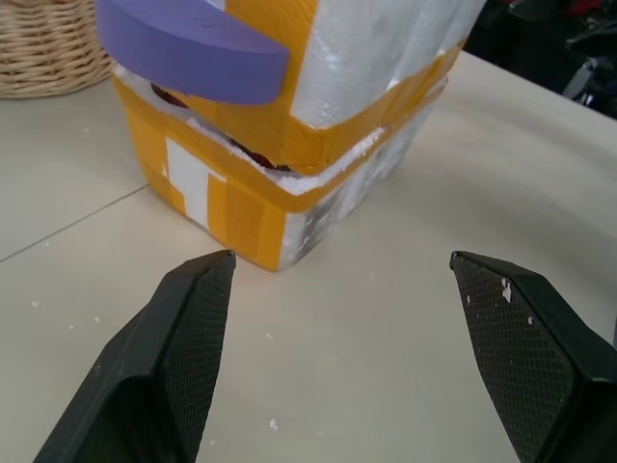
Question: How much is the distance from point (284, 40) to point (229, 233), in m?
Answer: Close to 0.152 m.

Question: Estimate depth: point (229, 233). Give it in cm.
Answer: Point (229, 233) sits about 27.6 cm away.

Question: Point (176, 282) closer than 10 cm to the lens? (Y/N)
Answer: Y

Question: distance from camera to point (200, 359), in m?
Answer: Point (200, 359) sits about 0.074 m away.

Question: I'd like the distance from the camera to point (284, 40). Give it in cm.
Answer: The depth is 15.5 cm.

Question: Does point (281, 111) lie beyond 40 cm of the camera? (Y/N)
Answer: N

